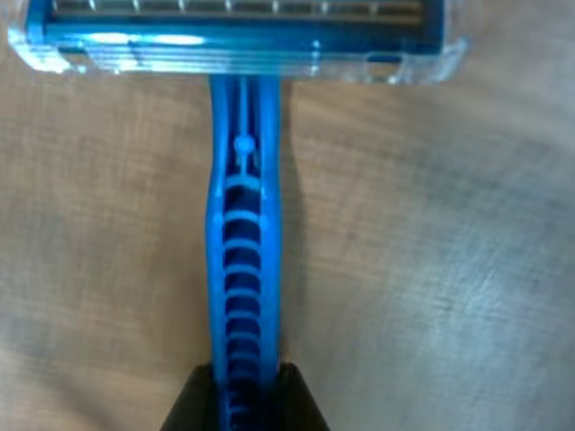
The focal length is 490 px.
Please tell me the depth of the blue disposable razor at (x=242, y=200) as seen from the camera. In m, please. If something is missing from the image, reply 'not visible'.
Approximately 0.075 metres

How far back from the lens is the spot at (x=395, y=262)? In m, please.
Approximately 0.086 metres

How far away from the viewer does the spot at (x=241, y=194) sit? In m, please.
Approximately 0.075 metres

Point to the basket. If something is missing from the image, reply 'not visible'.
not visible

